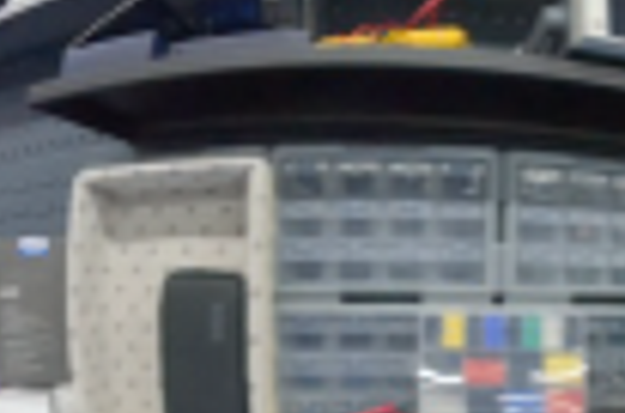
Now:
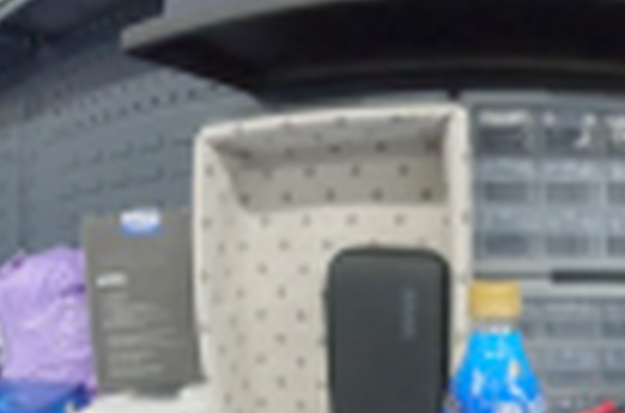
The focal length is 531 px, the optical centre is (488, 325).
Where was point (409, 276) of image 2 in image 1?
[217, 293]
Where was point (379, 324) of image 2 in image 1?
[195, 331]
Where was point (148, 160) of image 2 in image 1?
[42, 196]
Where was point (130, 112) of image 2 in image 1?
[33, 151]
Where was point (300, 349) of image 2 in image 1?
[146, 356]
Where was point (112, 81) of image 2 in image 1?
[21, 122]
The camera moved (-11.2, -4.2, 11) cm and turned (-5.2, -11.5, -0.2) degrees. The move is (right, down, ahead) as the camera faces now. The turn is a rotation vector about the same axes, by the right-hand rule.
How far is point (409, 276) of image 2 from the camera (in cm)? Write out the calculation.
Same point in image 1: (217, 293)
Lens distortion: too large to triangulate
Depth by eye ≈ 42.7 cm
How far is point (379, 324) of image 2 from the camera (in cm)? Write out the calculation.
Same point in image 1: (195, 331)
Lens distortion: too large to triangulate
Depth by eye ≈ 43.8 cm
